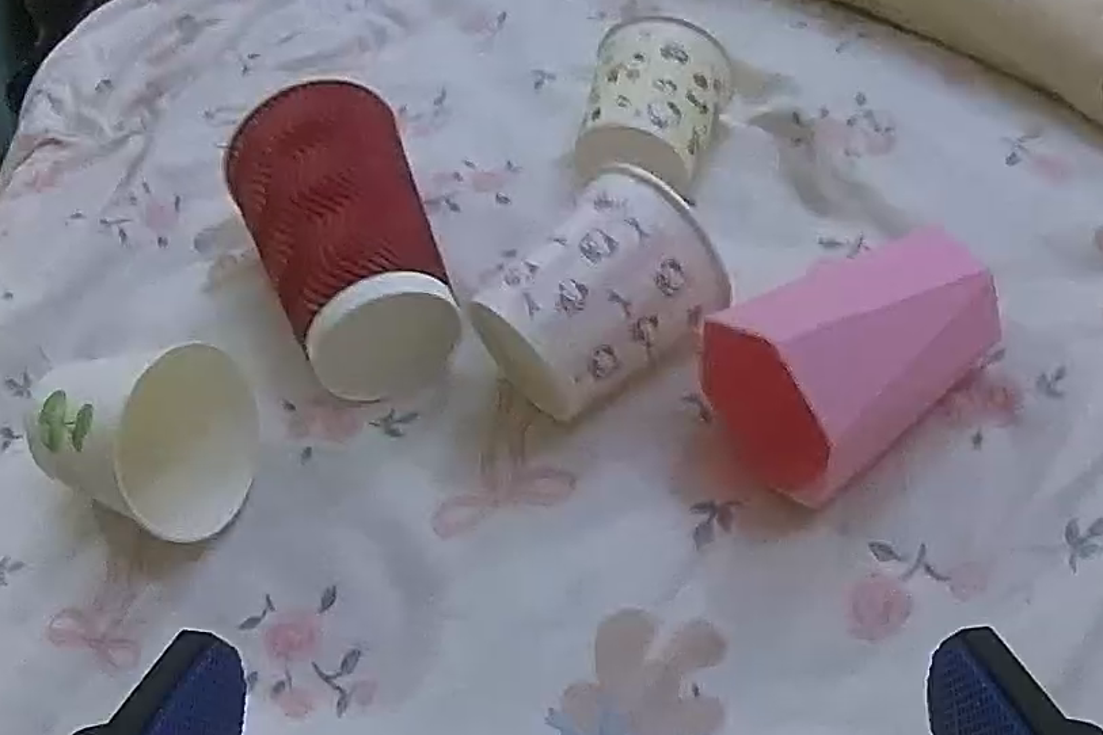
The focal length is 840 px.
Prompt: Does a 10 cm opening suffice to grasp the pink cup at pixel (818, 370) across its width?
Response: Yes

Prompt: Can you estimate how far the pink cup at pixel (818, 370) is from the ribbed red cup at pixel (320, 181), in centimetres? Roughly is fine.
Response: 20

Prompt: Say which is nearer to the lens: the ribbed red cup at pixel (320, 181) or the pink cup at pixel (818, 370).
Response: pink cup

